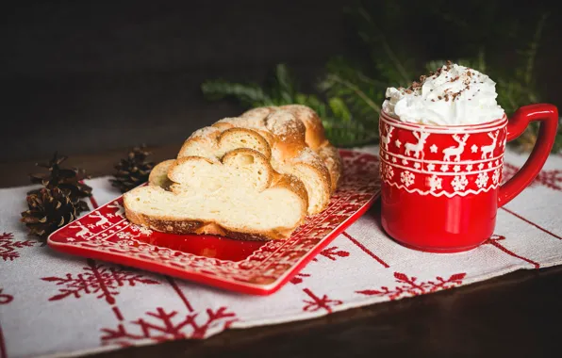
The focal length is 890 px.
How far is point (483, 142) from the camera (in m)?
0.607
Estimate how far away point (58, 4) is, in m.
0.891
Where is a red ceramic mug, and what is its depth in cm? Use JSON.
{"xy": [454, 178], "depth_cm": 61.5}
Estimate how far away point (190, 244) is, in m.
0.642
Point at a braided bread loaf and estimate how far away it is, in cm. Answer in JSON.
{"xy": [242, 178], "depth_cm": 65.9}
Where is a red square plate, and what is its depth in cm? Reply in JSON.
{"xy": [223, 252], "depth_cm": 62.9}
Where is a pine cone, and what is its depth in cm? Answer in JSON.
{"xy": [50, 211], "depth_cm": 66.9}
